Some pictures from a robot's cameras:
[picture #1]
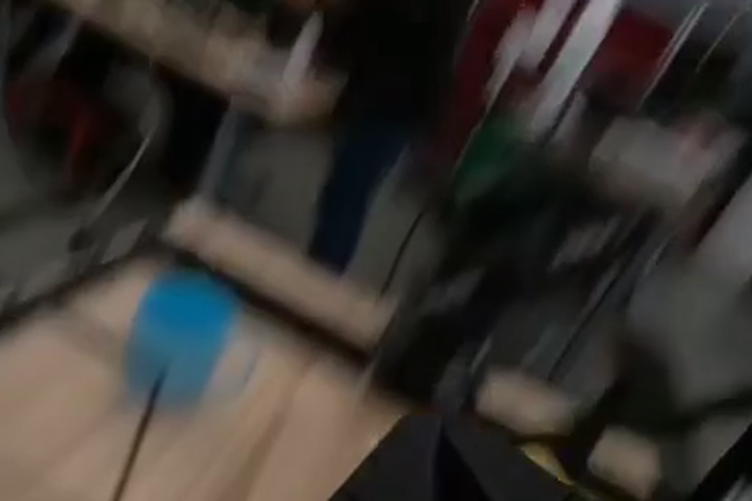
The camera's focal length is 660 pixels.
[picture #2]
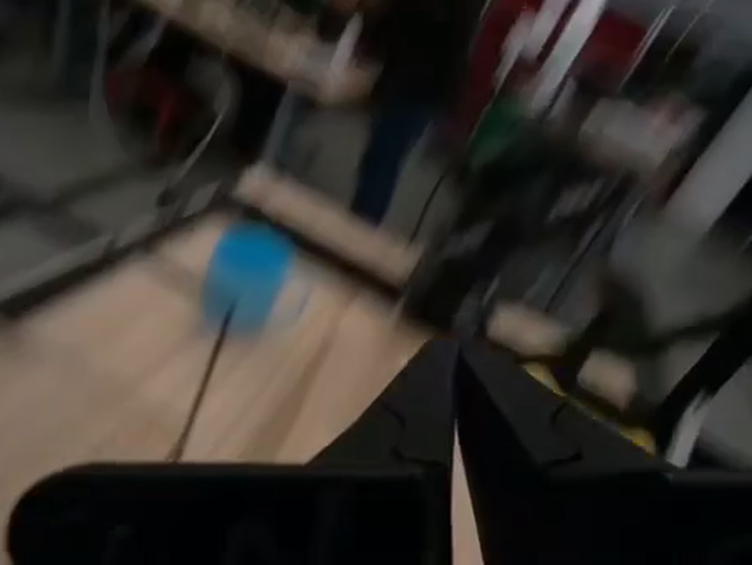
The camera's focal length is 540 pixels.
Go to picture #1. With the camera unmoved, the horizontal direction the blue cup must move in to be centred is right.
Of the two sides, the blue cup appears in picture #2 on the left.
